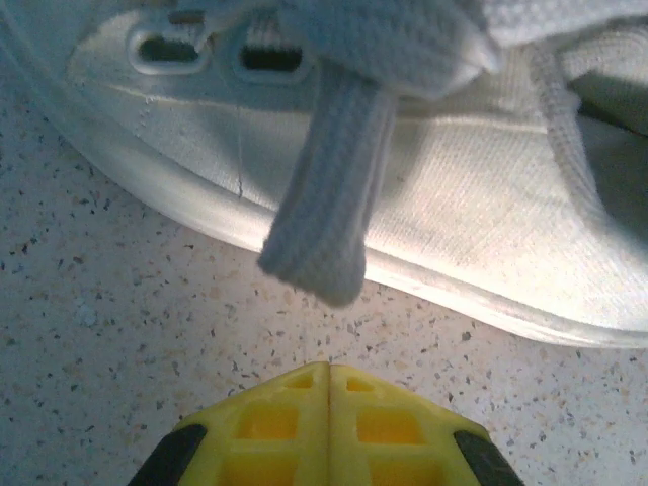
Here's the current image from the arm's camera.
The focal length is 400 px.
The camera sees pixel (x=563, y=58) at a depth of seventy-one millimetres.
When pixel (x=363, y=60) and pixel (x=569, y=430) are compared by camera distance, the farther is pixel (x=569, y=430).
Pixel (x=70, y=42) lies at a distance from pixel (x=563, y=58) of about one hundred fourteen millimetres.
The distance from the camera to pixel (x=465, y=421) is sixty-five millimetres.
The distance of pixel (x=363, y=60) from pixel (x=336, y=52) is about five millimetres.
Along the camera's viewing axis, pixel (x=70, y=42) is one hundred millimetres out.
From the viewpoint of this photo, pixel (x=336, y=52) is sixty-two millimetres away.
